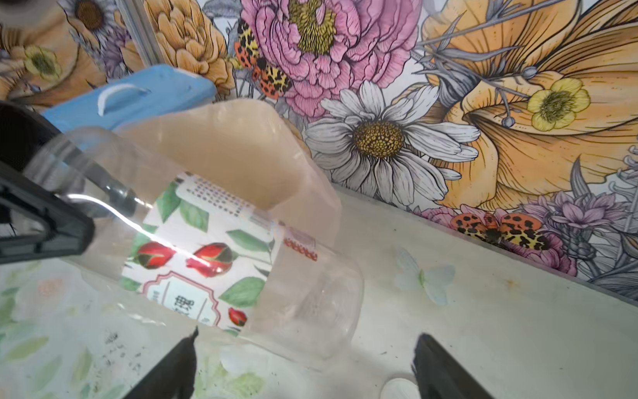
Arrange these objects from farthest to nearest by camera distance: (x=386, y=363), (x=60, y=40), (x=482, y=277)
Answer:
(x=60, y=40) → (x=482, y=277) → (x=386, y=363)

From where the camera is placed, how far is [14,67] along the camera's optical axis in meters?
0.464

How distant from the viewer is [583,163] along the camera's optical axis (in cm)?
40.1

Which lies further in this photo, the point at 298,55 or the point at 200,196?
the point at 298,55

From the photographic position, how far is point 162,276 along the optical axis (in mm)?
124

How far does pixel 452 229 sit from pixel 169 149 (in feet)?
1.749

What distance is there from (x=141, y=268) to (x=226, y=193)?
0.180ft

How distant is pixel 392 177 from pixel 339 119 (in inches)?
6.43

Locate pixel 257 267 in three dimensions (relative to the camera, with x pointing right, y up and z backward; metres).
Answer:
(-0.033, -0.034, -0.136)

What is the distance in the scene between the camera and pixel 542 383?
0.377m

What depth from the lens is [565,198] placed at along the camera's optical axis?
0.440m

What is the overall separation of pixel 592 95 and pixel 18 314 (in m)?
0.923

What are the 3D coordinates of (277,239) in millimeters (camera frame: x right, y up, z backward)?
(-24, -21, -145)

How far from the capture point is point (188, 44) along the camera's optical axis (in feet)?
2.010

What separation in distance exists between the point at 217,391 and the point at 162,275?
32.4cm

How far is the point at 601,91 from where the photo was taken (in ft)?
1.135

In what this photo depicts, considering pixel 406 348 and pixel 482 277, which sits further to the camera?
pixel 482 277

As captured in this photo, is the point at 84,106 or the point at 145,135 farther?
the point at 84,106

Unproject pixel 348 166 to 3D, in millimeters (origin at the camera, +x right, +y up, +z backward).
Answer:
(65, 72, -613)

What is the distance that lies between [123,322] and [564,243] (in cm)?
76.7

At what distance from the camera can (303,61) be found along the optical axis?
50.3cm

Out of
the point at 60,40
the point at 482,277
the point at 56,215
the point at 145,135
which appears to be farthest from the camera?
the point at 60,40

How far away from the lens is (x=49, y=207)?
100 mm
